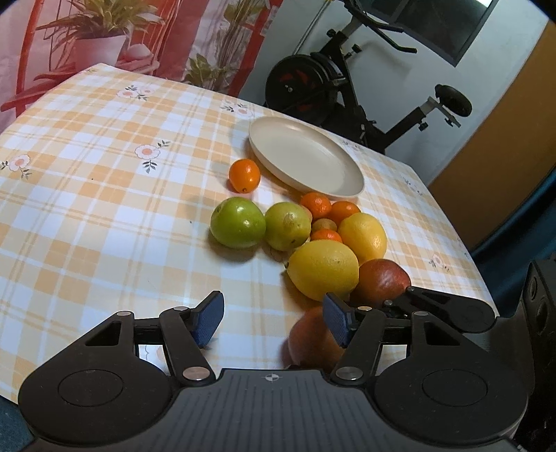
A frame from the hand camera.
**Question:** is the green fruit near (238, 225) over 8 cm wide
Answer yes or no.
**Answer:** No.

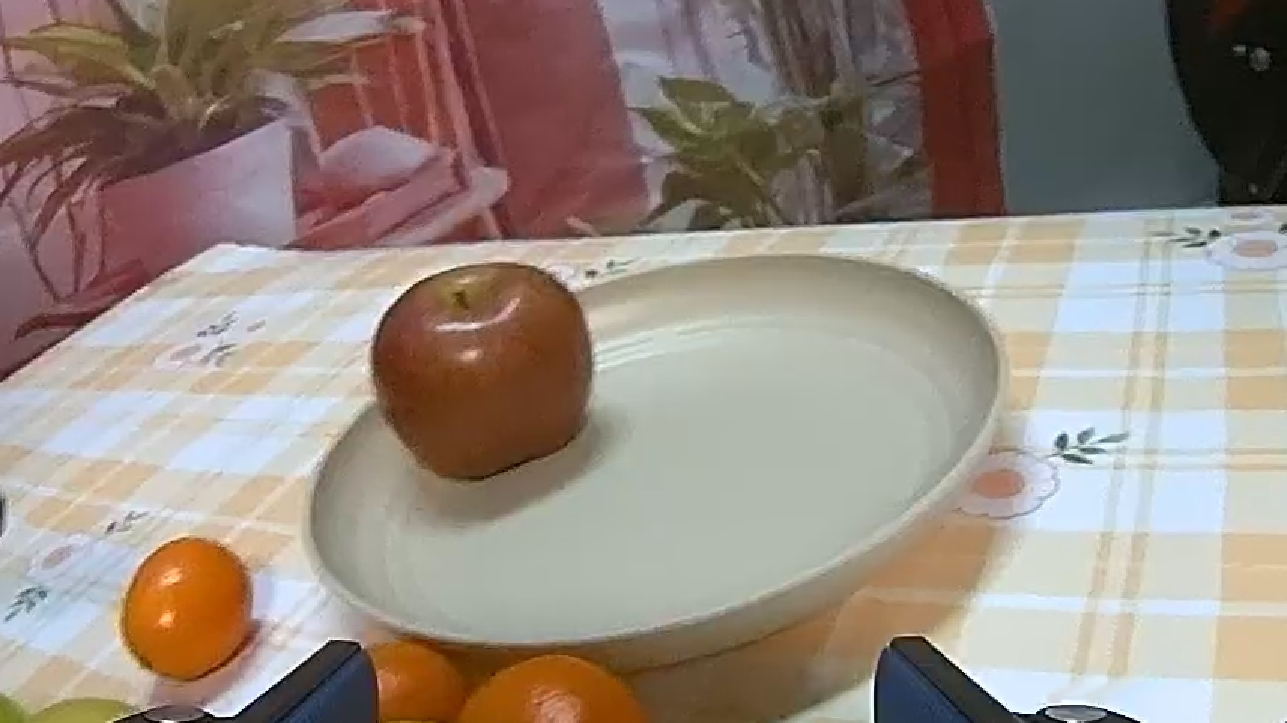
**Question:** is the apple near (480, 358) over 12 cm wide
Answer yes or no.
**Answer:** No.

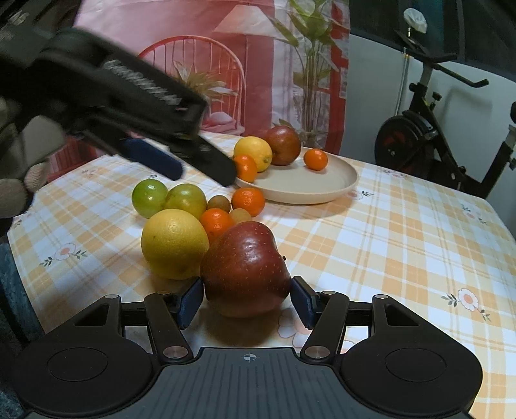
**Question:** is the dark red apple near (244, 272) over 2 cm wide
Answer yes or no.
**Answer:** Yes.

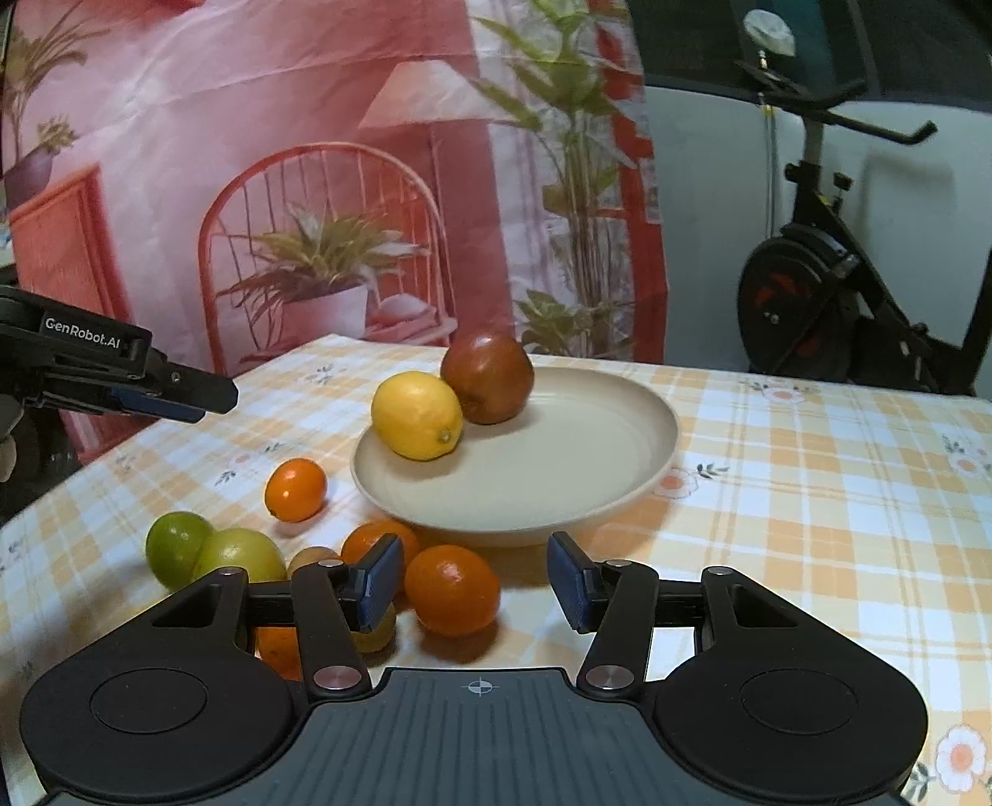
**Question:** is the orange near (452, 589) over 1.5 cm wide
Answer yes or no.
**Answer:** Yes.

